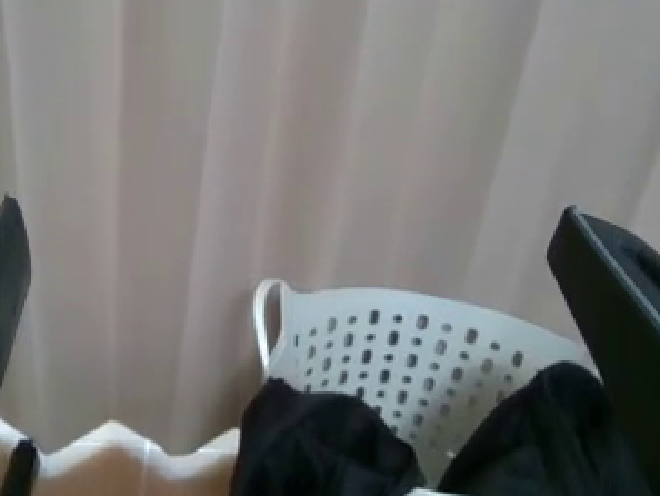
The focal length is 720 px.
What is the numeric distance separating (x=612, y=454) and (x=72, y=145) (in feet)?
2.286

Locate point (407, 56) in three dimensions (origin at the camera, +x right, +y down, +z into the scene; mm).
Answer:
(86, -216, 852)

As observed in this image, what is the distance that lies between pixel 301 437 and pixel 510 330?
15.95 inches

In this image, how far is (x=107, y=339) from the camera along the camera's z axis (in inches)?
41.93

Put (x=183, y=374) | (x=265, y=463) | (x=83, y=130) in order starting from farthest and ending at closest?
(x=183, y=374) → (x=83, y=130) → (x=265, y=463)

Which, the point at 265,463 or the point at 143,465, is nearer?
the point at 265,463

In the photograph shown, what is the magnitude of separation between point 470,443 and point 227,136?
45.2cm

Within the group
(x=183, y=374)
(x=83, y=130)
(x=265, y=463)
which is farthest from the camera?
(x=183, y=374)

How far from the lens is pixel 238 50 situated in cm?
81.2

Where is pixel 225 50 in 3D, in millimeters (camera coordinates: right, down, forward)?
(-115, -217, 802)

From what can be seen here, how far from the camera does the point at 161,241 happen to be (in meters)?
0.950

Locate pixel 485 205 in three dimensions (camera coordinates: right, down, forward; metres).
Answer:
(0.197, -0.054, 0.972)

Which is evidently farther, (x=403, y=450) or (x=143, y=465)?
(x=143, y=465)

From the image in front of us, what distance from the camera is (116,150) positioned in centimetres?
92.3

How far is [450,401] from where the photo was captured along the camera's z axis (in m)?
1.113

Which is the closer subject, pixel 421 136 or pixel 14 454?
pixel 421 136

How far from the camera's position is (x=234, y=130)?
86.3cm

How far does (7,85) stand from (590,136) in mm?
683

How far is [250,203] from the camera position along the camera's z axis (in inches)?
37.05

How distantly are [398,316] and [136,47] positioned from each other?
0.518 meters

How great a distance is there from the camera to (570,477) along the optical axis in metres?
0.734

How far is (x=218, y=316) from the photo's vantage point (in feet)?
3.335

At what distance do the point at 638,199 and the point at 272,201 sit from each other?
0.459 m
